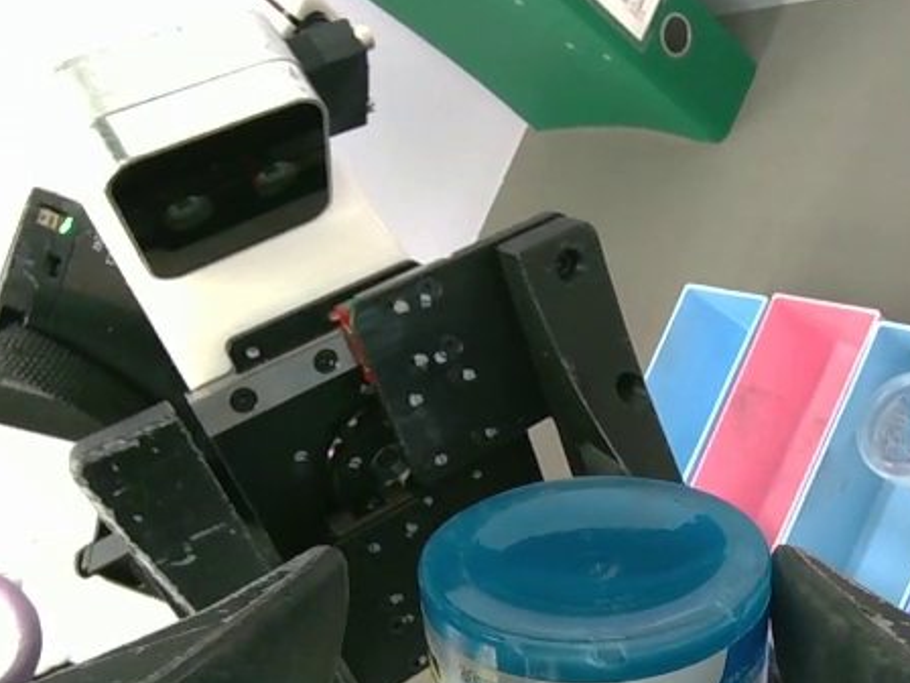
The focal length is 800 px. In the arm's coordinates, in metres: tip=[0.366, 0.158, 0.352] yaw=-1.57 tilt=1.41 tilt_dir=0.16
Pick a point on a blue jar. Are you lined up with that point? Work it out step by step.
Blue jar: at (598, 604)
Where the gripper would land if it went straight down: (556, 561)
Offset right in the image ≈ 0.020 m
Offset up in the image ≈ -0.015 m
Image right, in the arm's axes = (cos(yaw), sin(yaw)) = (cos(-1.57), sin(-1.57)) = (0.001, -1.000)
Image up, in the arm's axes = (-sin(yaw), cos(yaw)) = (1.000, 0.001)
Move = offset right · image right + offset up · image up = 0.020 · (0.001, -1.000) + (-0.015) · (1.000, 0.001) = (-0.015, -0.020) m
Goal = tip + move = (0.366, 0.158) + (-0.015, -0.020) = (0.351, 0.138) m
Distance to move = √((-0.015)² + (-0.020)²) = 0.025 m
Lined up (within 0.02 m)? 0.025 ≥ 0.02, so no
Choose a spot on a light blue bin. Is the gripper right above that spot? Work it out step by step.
Light blue bin: at (868, 527)
Where the gripper would land if it went straight down: (556, 561)
Offset right in the image ≈ -0.065 m (as if seen from straight overhead; perspective puts the point's pixel right of the landing spot)
Offset up in the image ≈ 0.122 m
Image right, in the arm's axes = (cos(yaw), sin(yaw)) = (cos(-1.57), sin(-1.57)) = (0.001, -1.000)
Image up, in the arm's axes = (-sin(yaw), cos(yaw)) = (1.000, 0.001)
Move = offset right · image right + offset up · image up = -0.065 · (0.001, -1.000) + 0.122 · (1.000, 0.001) = (0.122, 0.065) m
Goal = tip + move = (0.366, 0.158) + (0.122, 0.065) = (0.488, 0.223) m
Distance to move = √(0.122² + 0.065²) = 0.138 m
Lined up (within 0.02 m)? 0.138 ≥ 0.02, so no
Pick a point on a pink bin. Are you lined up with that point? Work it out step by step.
Pink bin: at (801, 366)
Where the gripper would land if it went straight down: (556, 561)
Offset right in the image ≈ -0.081 m (as if seen from straight overhead; perspective puts the point's pixel right of the landing spot)
Offset up in the image ≈ 0.227 m
Image right, in the arm's axes = (cos(yaw), sin(yaw)) = (cos(-1.57), sin(-1.57)) = (0.001, -1.000)
Image up, in the arm's axes = (-sin(yaw), cos(yaw)) = (1.000, 0.001)
Move = offset right · image right + offset up · image up = -0.081 · (0.001, -1.000) + 0.227 · (1.000, 0.001) = (0.227, 0.081) m
Goal = tip + move = (0.366, 0.158) + (0.227, 0.081) = (0.593, 0.239) m
Distance to move = √(0.227² + 0.081²) = 0.241 m
Lined up (within 0.02 m)? 0.241 ≥ 0.02, so no
